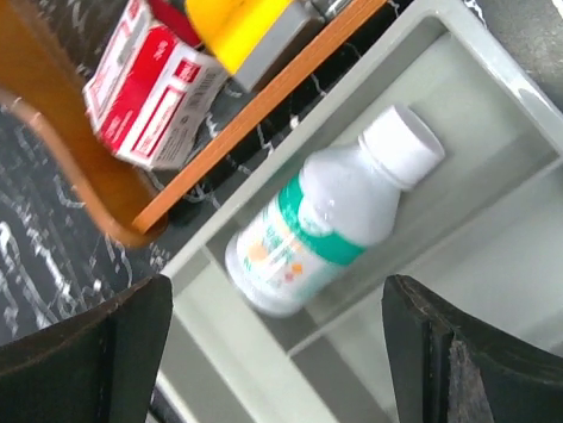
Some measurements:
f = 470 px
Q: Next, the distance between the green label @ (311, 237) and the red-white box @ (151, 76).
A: ~105 millimeters
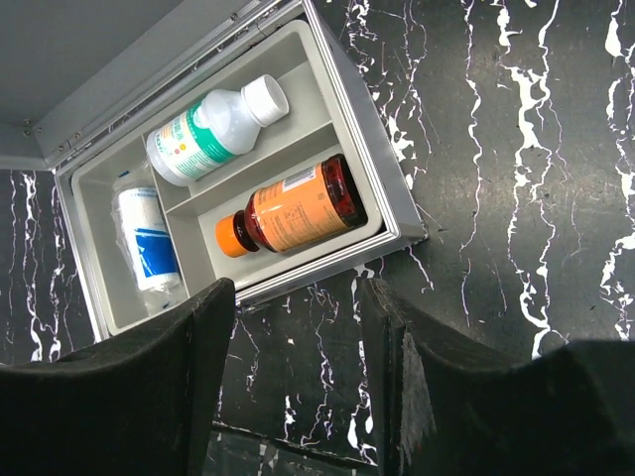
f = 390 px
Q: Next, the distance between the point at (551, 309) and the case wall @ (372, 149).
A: ~178 millimeters
